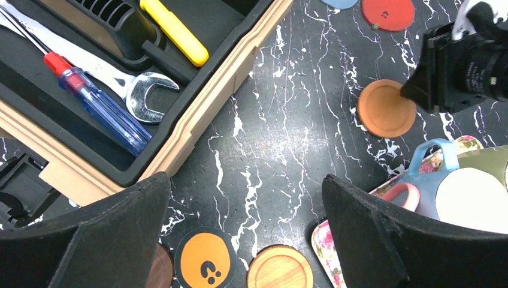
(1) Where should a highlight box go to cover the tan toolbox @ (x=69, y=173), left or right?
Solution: Left
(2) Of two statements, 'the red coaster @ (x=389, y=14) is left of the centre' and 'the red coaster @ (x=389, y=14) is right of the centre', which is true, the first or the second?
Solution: The second
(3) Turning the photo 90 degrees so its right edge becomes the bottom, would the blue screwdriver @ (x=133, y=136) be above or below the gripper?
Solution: Above
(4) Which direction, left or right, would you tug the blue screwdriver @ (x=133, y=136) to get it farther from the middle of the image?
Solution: Left
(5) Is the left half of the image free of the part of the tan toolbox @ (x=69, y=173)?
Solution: No
